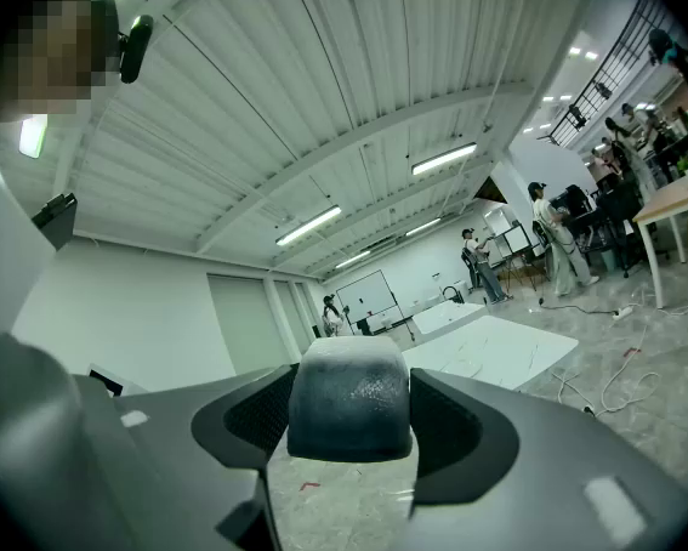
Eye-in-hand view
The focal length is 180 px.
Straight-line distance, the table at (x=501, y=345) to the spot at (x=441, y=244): 4.98 meters.
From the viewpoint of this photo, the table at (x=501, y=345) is 0.53 meters away.
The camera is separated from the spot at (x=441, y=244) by 4.84 meters.
